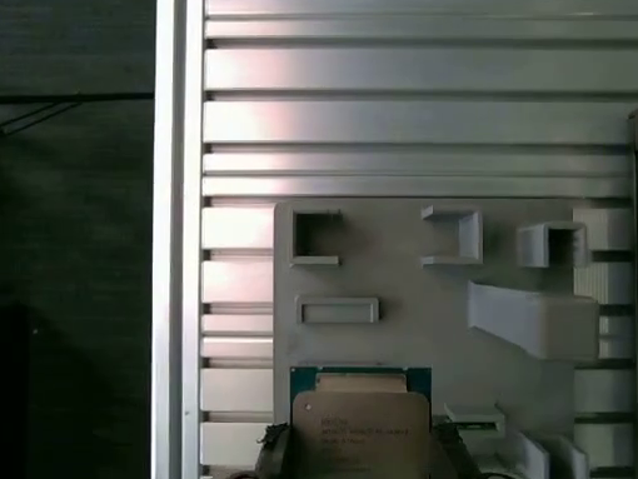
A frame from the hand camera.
Could you estimate how far point (247, 425) is from the camera? No need to be exact.
Estimated at 0.36 m.
Would point (586, 257) be more than 0.8 m from the camera in this shot? True or false?
false
Measure point (130, 268) to point (533, 211), straight line. No need to be exact.
The distance is about 1.05 m.
So how far away from us is point (448, 458) in this picture? No need to be exact.
0.13 m from the camera.
2 m — is point (130, 268) closer than that to the camera? True or false?
true
Point (533, 211) is how far from the camera? No need to be exact.
The camera is 0.36 m from point (533, 211).
point (314, 313) further than 0.8 m from cam
True or false?
false
Measure how far point (586, 257) and point (448, 458) are from each other. No need to be exact.
Best guess: 0.24 m.
